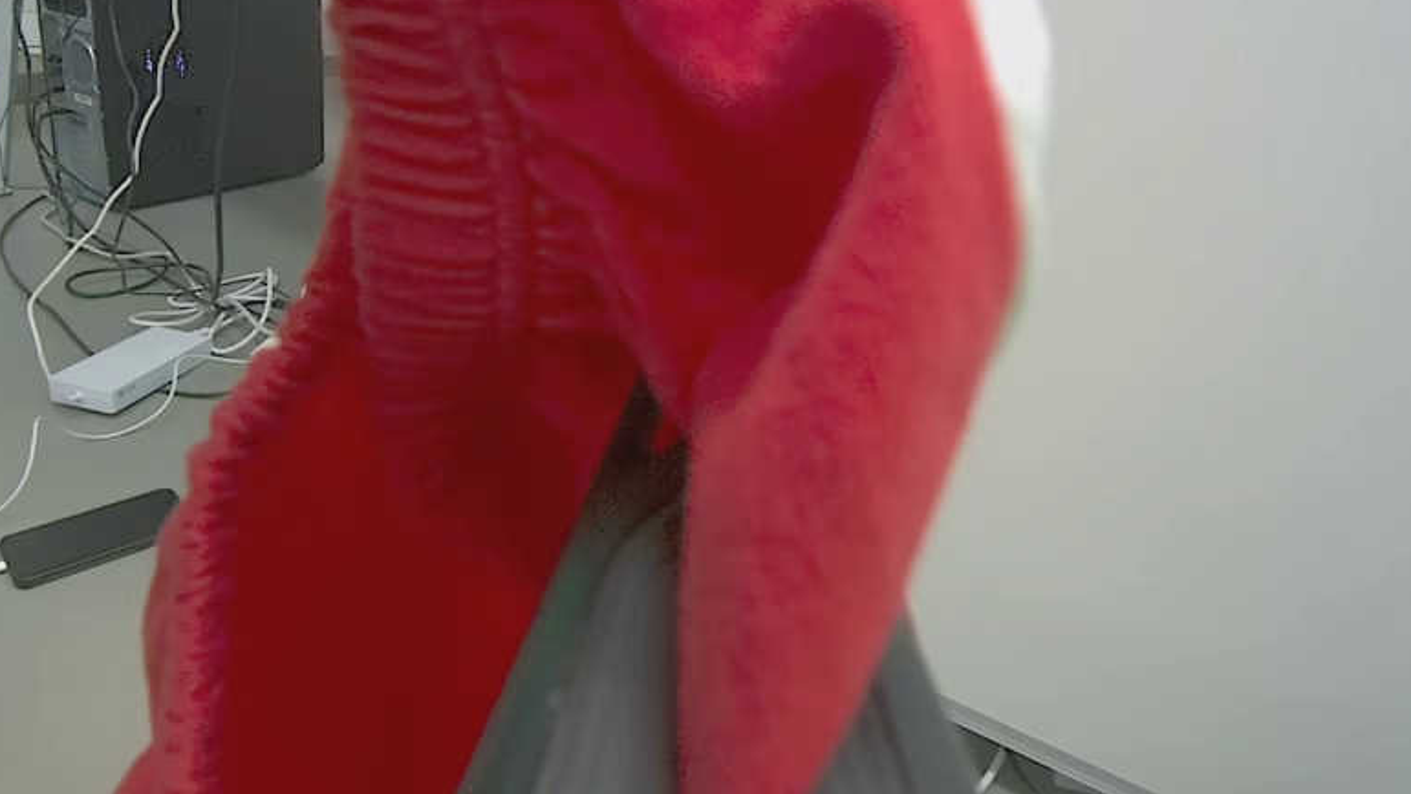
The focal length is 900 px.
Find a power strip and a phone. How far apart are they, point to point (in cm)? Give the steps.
Power strip: at (105, 383), depth: about 110.6 cm
Phone: at (48, 551), depth: about 86.2 cm
Offset in the image plane: about 17.9 cm
Depth offset = 110.6 - 86.2 = 24.4 cm
Straight-line distance = sqrt(offset in the image plane^2 + depth offset^2) = sqrt(17.9^2 + 24.4^2) = 30.3 cm
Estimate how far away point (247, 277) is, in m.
1.50
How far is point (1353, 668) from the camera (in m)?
0.57
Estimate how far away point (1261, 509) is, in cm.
57.8
